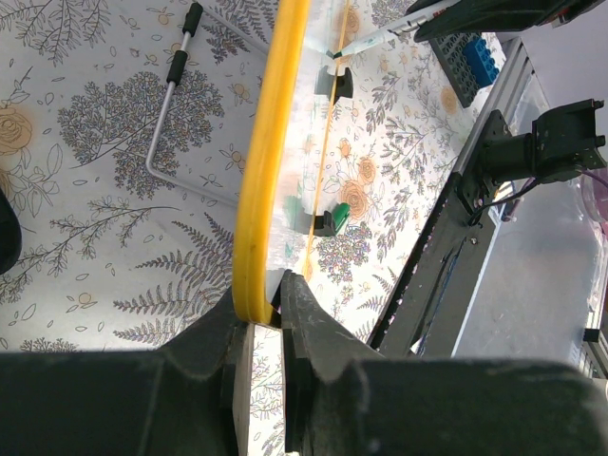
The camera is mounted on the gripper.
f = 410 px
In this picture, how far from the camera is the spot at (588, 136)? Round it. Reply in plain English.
In this image, the depth of the spot at (588, 136) is roughly 51 centimetres.
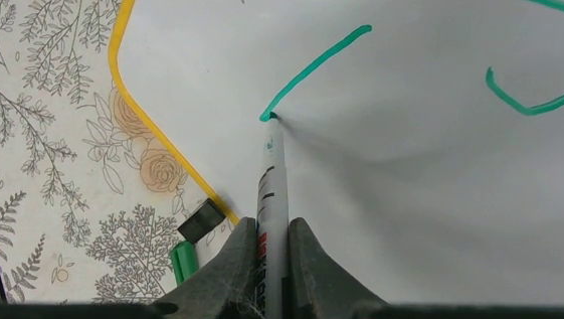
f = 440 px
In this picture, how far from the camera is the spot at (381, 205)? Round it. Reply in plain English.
In this image, the depth of the spot at (381, 205) is roughly 18 centimetres.
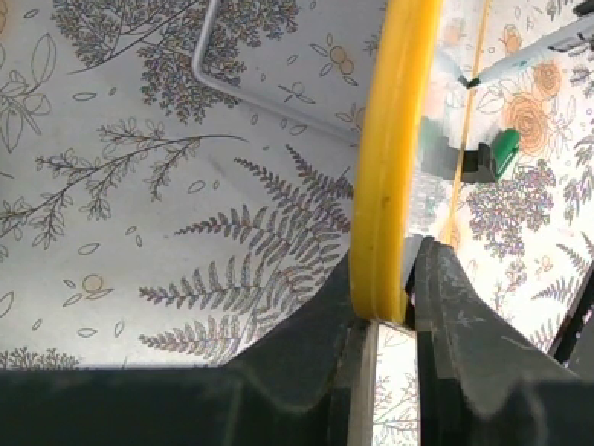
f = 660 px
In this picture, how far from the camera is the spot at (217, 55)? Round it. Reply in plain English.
In this image, the depth of the spot at (217, 55) is roughly 31 centimetres.
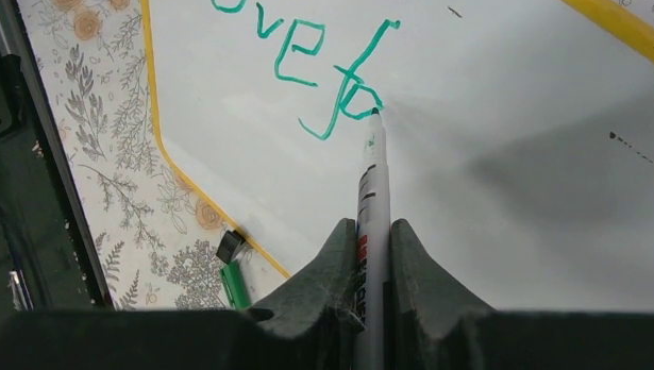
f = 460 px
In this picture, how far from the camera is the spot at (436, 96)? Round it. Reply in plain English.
In this image, the depth of the spot at (436, 96) is roughly 17 centimetres.
